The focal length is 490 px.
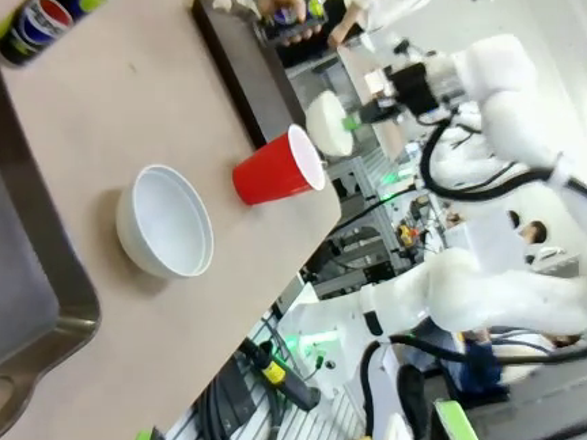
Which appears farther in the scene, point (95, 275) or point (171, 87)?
point (171, 87)

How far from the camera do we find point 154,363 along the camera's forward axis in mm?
421

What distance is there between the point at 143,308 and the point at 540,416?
12.002 feet

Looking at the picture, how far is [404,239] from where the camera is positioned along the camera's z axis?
99.13 inches

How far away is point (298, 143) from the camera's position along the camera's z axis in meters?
0.677

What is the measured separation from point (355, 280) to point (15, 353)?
2407mm

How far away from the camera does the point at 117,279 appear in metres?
0.420

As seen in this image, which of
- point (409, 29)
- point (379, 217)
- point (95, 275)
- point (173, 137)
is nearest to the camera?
point (95, 275)

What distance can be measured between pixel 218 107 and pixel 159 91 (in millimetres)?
151

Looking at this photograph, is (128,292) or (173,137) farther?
(173,137)

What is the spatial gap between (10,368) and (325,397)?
2.649 ft

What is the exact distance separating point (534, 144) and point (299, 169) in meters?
0.379

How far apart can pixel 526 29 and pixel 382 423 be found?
4016mm

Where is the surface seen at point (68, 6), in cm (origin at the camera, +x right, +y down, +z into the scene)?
(-17.9, -17.5, 34.4)

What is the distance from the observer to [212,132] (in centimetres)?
70.0

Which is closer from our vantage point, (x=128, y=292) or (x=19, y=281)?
(x=19, y=281)

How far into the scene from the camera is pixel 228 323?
55.8 cm

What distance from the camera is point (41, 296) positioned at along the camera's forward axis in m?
0.333

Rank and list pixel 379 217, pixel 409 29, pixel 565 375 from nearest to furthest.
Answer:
pixel 379 217
pixel 565 375
pixel 409 29

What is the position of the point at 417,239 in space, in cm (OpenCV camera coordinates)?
(68.2, 10.5, 264.7)

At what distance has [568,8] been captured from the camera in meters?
3.283

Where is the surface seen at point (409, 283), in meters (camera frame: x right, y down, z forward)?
(0.227, 0.122, 0.937)

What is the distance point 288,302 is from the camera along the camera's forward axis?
3.397 feet
